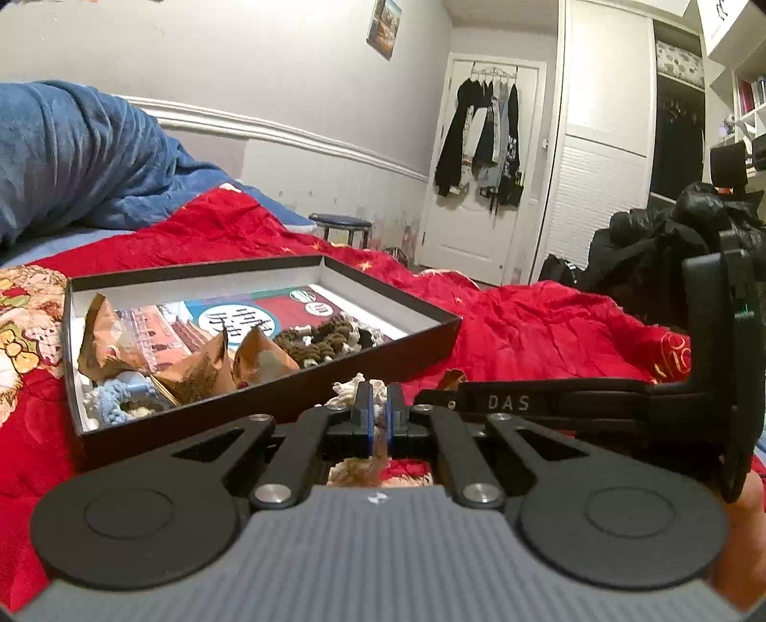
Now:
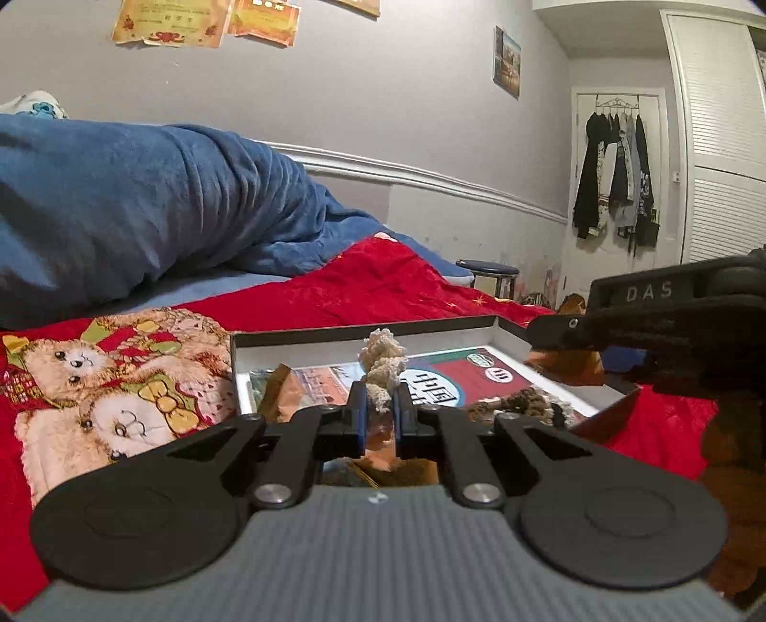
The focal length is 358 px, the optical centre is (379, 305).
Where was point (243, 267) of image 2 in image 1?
[95, 223]
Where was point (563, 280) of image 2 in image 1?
[422, 235]
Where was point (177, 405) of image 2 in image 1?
[22, 349]
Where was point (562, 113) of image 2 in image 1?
[435, 77]
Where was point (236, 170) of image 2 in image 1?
[90, 124]
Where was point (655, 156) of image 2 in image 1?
[526, 123]
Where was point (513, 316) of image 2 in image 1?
[347, 259]
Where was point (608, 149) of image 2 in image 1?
[477, 113]
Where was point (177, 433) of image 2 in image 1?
[21, 374]
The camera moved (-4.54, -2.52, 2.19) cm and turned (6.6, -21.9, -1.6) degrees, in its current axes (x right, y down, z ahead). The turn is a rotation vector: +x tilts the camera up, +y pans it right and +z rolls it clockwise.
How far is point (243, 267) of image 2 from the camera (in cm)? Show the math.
Match in image 1: (95, 223)
Lens distortion: too large to triangulate
Depth by eye ≈ 76.1 cm
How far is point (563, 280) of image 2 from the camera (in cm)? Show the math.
Match in image 1: (422, 235)
Lens distortion: too large to triangulate
Depth by eye ≈ 305.2 cm
